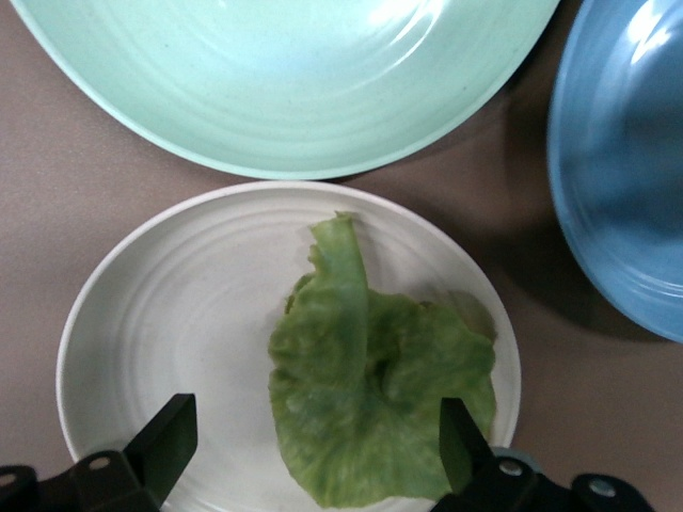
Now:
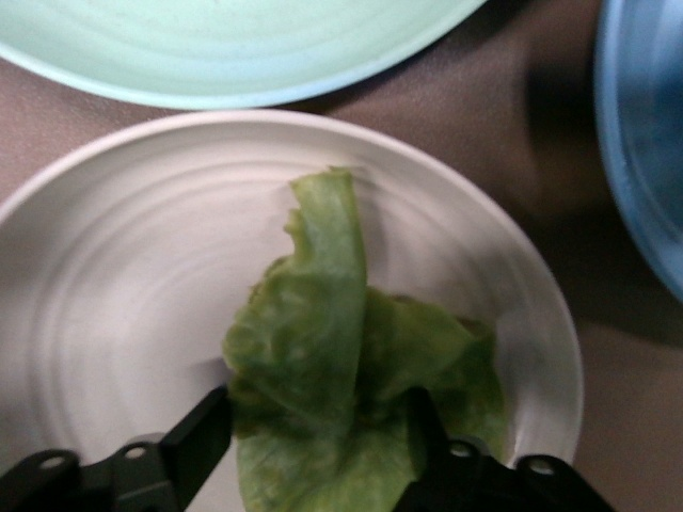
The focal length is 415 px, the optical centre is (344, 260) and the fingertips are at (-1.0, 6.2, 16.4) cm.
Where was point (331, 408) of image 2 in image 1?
[350, 380]
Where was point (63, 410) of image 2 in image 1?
[135, 392]
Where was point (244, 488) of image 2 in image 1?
[286, 451]
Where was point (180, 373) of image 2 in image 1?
[226, 363]
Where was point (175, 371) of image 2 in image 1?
[222, 362]
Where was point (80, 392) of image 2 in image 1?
[148, 379]
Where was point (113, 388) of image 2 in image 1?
[173, 376]
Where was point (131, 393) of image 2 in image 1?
[187, 379]
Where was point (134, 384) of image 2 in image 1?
[190, 372]
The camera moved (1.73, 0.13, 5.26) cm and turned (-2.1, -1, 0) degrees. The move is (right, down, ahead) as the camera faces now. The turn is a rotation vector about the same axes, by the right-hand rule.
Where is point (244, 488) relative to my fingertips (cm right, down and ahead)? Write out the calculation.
In image 1: (286, 451)
Lens distortion: small
Corrected for the turn = (286, 451) rotated by (2.1, 1, 0) degrees = (294, 432)
Parallax in y = 432 − 488 = -56 px
Pixels from centre = 432 − 260 = 172 px
Depth = (focal length × move down − pixels from centre × move ahead) / parallax = (415 × 0.13 − 172 × 5.26) / (-56) = (53.95 − 904.72) / (-56) = -850.77 / (-56) = 15.2 cm
Right of the camera = (x − centre x) × depth / focal length = (244 − 344) × 15.2 / 415 = -3.7 cm
Down from the camera = (y − centre y) × depth / focal length = (488 − 260) × 15.2 / 415 = 8.4 cm
From the fingertips = (right, down, depth) − fingertips = (-3.7, 8.4, 15.2) − (-1.0, 6.2, 16.4) = (-2.7, 2.2, -1.2) cm
Is that point where the fingertips would close? no
